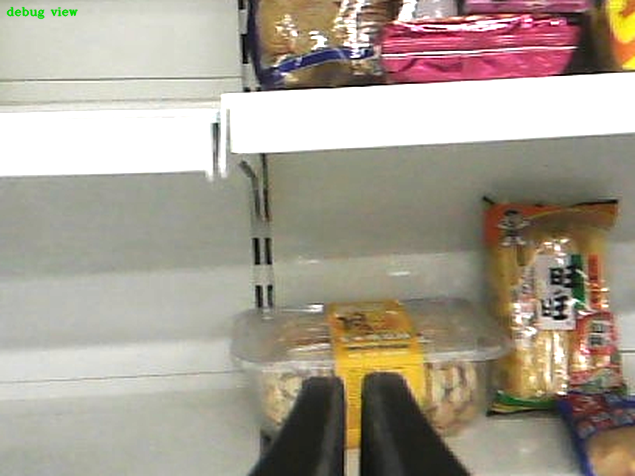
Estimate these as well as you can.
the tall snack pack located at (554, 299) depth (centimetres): 70.1
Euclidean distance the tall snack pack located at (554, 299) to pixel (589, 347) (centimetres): 5.2
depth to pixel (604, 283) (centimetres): 70.4
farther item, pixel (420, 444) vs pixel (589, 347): pixel (589, 347)
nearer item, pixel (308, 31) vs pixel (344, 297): pixel (308, 31)
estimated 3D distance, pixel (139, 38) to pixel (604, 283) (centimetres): 48.4
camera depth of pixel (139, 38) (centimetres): 72.0
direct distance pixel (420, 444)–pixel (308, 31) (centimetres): 56.2
